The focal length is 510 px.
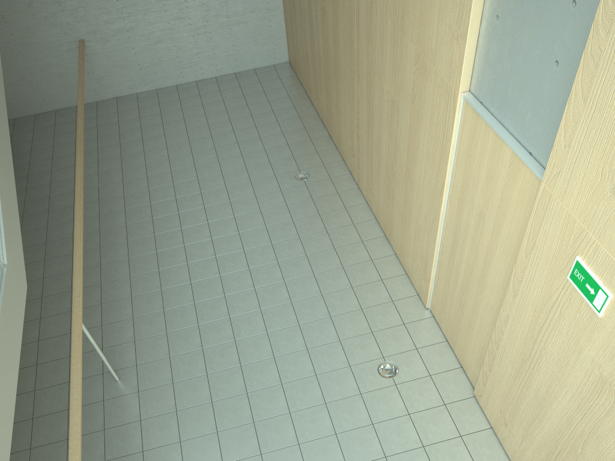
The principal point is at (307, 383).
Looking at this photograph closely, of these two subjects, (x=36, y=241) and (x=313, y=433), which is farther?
(x=36, y=241)

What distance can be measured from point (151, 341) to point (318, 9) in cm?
443

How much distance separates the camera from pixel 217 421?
14.6 feet

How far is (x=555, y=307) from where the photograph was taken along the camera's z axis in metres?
2.90

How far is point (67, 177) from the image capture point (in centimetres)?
693

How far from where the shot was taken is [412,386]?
449 centimetres

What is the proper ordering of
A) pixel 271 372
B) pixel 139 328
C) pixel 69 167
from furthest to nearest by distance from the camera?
pixel 69 167
pixel 139 328
pixel 271 372

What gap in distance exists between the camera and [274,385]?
4.62 meters

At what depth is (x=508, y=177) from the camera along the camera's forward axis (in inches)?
122

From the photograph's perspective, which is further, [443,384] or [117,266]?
[117,266]

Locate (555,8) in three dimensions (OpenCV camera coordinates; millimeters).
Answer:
(1175, -1777, 2421)

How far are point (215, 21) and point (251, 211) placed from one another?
381 centimetres

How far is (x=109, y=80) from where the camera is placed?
7.96m

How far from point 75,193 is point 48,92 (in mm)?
4108

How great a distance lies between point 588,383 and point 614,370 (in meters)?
0.24

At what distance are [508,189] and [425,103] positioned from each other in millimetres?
1245

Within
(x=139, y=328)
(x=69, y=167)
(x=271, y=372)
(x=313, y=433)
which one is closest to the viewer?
(x=313, y=433)

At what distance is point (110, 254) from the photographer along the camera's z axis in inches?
232

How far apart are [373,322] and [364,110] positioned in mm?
2270

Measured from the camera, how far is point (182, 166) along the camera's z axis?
22.5ft

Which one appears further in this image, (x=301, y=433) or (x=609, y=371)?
(x=301, y=433)

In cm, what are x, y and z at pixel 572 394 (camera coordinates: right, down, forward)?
(154, 7, 295)

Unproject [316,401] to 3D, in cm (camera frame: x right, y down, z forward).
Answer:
(8, 16, 448)
